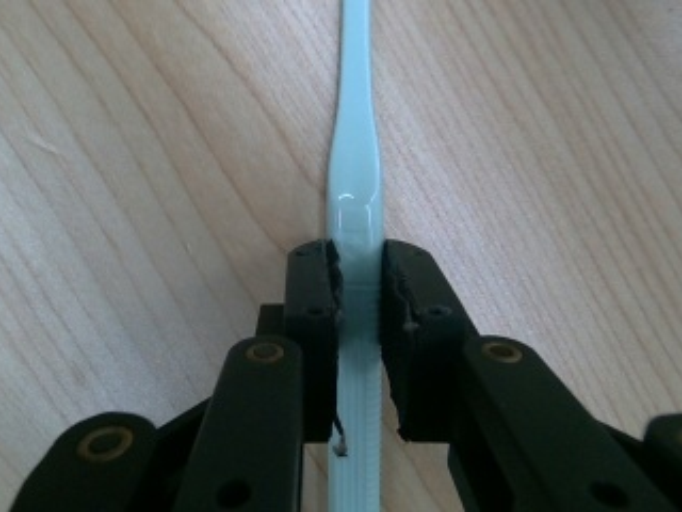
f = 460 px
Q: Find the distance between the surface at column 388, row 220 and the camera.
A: 102 millimeters
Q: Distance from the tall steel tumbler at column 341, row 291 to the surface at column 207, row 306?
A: not in this picture
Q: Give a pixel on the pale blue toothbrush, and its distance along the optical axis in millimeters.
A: column 354, row 201, 102 millimeters
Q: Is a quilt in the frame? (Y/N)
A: N
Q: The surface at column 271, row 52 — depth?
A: 102 millimeters
